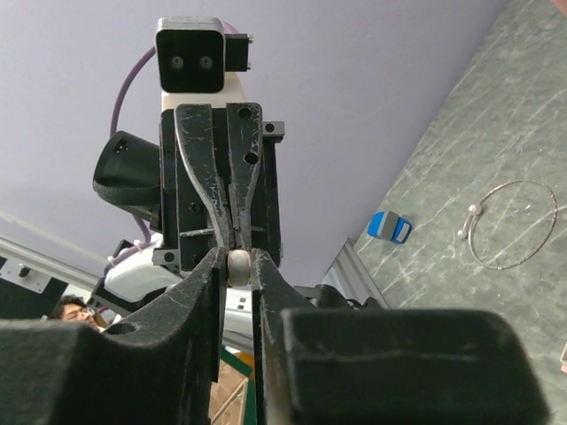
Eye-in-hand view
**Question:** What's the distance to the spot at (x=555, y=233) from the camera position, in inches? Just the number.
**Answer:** 15.4

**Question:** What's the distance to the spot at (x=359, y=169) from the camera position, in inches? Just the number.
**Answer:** 29.7

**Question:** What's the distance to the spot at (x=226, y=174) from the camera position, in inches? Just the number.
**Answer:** 7.9

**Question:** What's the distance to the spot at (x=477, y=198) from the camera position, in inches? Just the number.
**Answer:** 20.2

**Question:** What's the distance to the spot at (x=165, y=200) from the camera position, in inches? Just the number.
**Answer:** 9.1

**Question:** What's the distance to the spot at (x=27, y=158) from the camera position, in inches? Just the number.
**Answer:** 27.5

